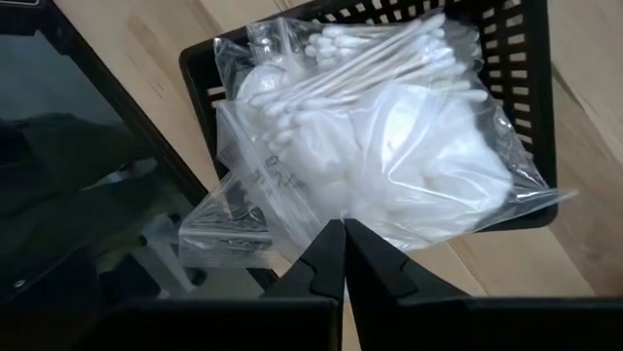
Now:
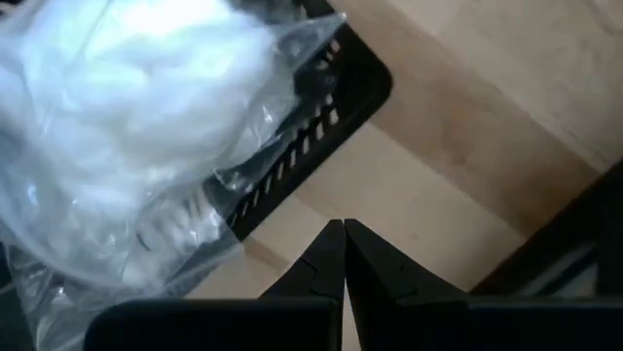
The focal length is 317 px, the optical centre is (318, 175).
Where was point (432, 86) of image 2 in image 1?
[605, 190]
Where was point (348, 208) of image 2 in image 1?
[485, 253]
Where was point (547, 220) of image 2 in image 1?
out of view
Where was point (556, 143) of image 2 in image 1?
out of view
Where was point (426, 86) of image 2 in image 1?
[600, 188]
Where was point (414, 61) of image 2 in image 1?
[599, 167]
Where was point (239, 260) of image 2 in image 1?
hidden
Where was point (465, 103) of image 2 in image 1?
out of view
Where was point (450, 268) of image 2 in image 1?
hidden
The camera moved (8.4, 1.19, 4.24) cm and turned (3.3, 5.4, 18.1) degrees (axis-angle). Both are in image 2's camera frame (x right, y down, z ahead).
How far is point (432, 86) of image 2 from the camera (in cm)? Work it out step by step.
In image 1: (605, 190)
Lens distortion: small
Corrected for the turn = (605, 190) rotated by (-3.3, -5.4, -18.1) degrees = (548, 128)
Disparity in x = 548 − 432 = 116 px
Pixels from centre = 548 − 318 = 230 px
Depth = (focal length × move right − pixels from centre × move ahead) / disparity = (317 × 8.4 − 230 × 4.24) / 116 = (2662.8 − 975.2) / 116 = 1687.6 / 116 = 14.5 cm
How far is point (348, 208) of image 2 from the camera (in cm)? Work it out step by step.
In image 1: (485, 253)
Lens distortion: small
Corrected for the turn = (485, 253) rotated by (-3.3, -5.4, -18.1) degrees = (468, 219)
Disparity in x = 468 − 348 = 120 px
Pixels from centre = 468 − 318 = 150 px
Depth = (focal length × move right − pixels from centre × move ahead) / disparity = (317 × 8.4 − 150 × 4.24) / 120 = (2662.8 − 636) / 120 = 2026.8 / 120 = 16.9 cm
